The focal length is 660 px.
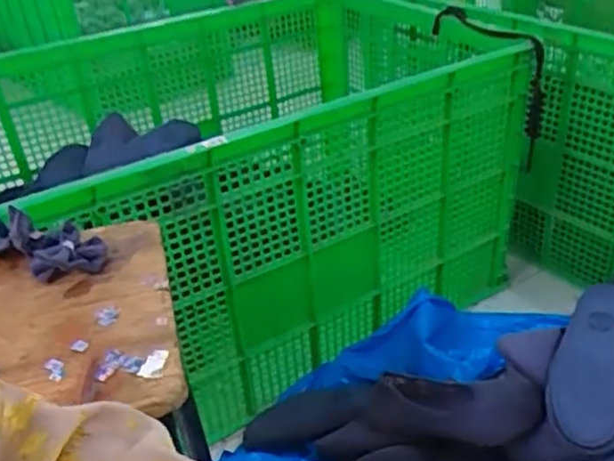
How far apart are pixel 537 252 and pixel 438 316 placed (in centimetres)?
43.0

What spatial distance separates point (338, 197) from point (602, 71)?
58.2 cm

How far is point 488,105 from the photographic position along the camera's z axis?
1147mm

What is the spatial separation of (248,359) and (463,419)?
37.9 centimetres

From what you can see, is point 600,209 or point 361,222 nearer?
point 361,222

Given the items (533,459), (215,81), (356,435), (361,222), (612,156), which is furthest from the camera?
(215,81)

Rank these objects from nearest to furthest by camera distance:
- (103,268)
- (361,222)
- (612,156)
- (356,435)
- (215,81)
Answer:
1. (103,268)
2. (356,435)
3. (361,222)
4. (612,156)
5. (215,81)

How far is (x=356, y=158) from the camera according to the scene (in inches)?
41.60

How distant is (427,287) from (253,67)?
0.715 metres

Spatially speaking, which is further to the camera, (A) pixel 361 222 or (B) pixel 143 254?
(A) pixel 361 222

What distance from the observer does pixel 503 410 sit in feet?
2.878

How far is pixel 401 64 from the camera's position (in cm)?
162.6

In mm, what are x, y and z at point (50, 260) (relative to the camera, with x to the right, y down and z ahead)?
(-249, 29, 651)

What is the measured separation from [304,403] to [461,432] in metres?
0.312

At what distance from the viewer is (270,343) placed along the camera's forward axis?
3.711ft

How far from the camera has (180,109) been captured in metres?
1.533

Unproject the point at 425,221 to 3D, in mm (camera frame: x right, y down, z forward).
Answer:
(224, -18, 1234)

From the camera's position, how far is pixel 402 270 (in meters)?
1.273

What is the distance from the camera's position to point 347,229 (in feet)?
3.652

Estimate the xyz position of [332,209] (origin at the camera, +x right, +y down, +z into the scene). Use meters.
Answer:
(0.042, -0.034, 1.086)

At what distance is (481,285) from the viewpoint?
1382mm

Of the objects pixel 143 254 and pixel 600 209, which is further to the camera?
pixel 600 209

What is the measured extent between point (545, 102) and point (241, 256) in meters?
0.768
